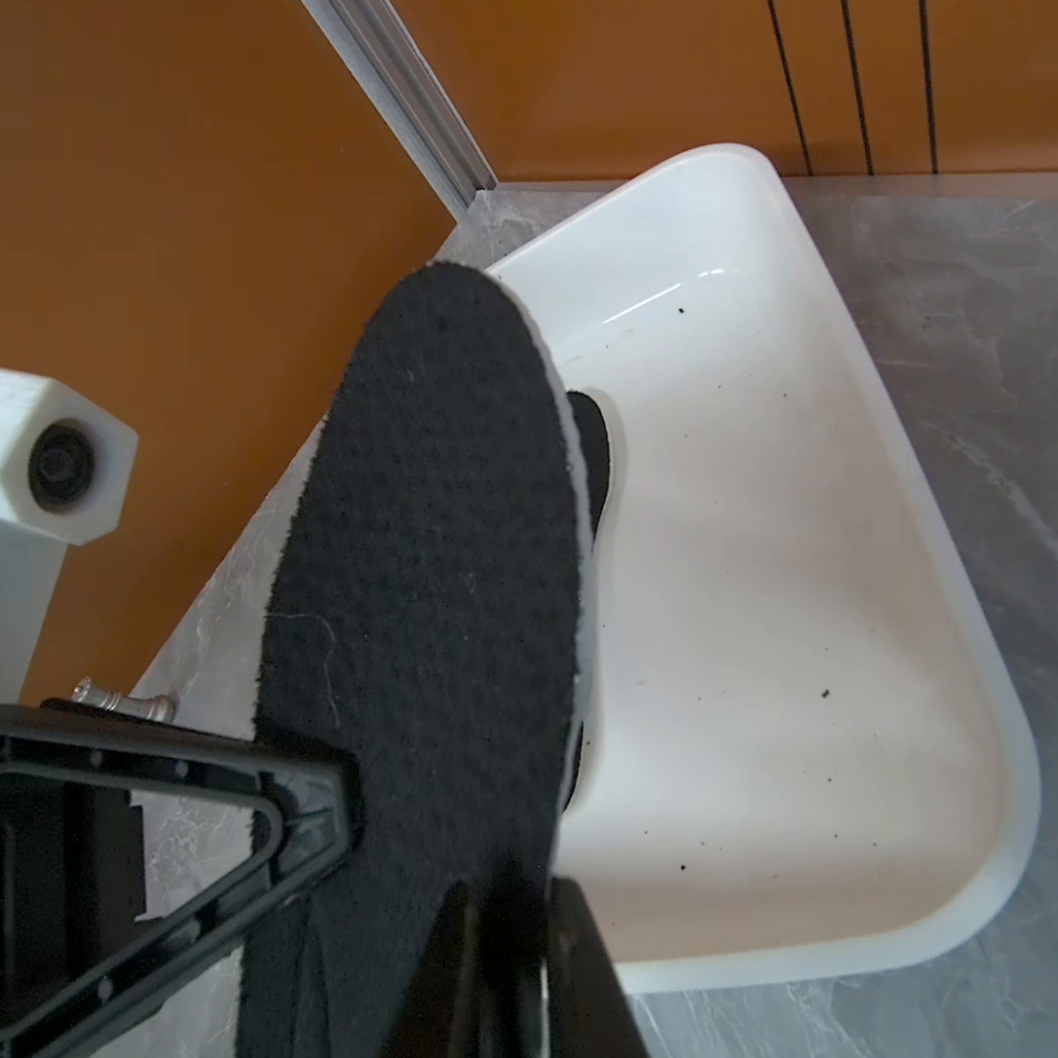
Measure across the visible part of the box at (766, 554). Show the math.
Physical size ≈ 34.0 cm
Endpoints: (719, 144), (816, 978)
Size in the image = √((816 - 719)² + (978 - 144)²) = 840 px
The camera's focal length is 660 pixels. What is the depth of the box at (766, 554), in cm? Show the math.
Distance = focal length · physical size / size in the image = 660 · 34.0 / 840 = 26.7 cm
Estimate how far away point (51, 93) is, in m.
0.44
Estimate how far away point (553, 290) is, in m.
0.41
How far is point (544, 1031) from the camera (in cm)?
8.4
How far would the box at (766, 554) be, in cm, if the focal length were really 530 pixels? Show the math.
Distance = focal length · physical size / size in the image = 530 · 34.0 / 840 = 21.5 cm
